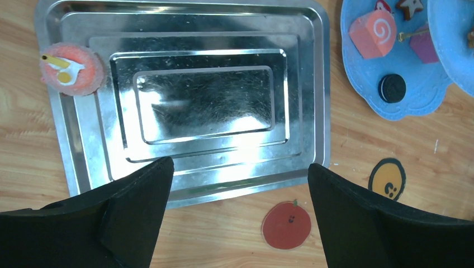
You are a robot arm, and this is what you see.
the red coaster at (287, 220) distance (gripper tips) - 26.4 cm
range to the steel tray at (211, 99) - 31.4 cm
